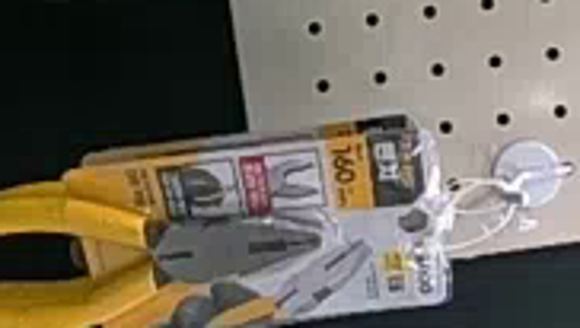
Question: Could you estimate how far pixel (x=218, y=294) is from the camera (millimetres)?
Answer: 279

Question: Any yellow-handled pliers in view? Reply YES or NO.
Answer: YES

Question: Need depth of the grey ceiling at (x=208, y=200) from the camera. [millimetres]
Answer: not in frame

